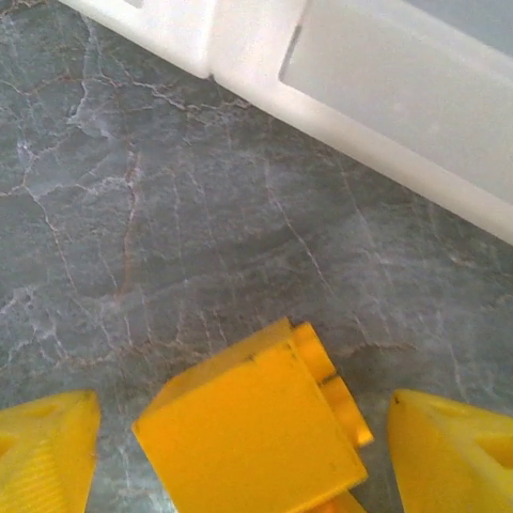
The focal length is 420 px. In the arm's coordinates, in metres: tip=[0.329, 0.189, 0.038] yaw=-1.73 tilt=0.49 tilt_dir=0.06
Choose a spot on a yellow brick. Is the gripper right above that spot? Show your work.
Yellow brick: at (254, 428)
Going straight down, the gripper lands at: (244, 410)
Error right in the image ≈ 0.003 m
Error up in the image ≈ -0.001 m
Image right, in the arm's axes = (cos(yaw), sin(yaw)) = (cos(-1.73), sin(-1.73)) = (-0.159, -0.987)
Image up, in the arm's axes = (-sin(yaw), cos(yaw)) = (0.987, -0.159)
Move = error right * image right + error up * image up = 0.003 * (-0.159, -0.987) + (-0.001) * (0.987, -0.159) = (-0.001, -0.003) m
New position = tip + move = (0.329, 0.189) + (-0.001, -0.003) = (0.328, 0.186) m
Distance to move = sqrt((-0.001)^2 + (-0.003)^2) = 0.003 m
Lined up (within 0.02 m)? 0.003 < 0.02, so yes
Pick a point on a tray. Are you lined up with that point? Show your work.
Tray: at (409, 107)
Going straight down, the gripper lands at: (244, 410)
Error right in the image ≈ 0.033 m
Error up in the image ≈ 0.061 m
Image right, in the arm's axes = (cos(yaw), sin(yaw)) = (cos(-1.73), sin(-1.73)) = (-0.159, -0.987)
Image up, in the arm's axes = (-sin(yaw), cos(yaw)) = (0.987, -0.159)
Move = error right * image right + error up * image up = 0.033 * (-0.159, -0.987) + 0.061 * (0.987, -0.159) = (0.055, -0.042) m
New position = tip + move = (0.329, 0.189) + (0.055, -0.042) = (0.384, 0.147) m
Distance to move = sqrt(0.055^2 + (-0.042)^2) = 0.069 m
Lined up (within 0.02 m)? 0.069 >= 0.02, so no
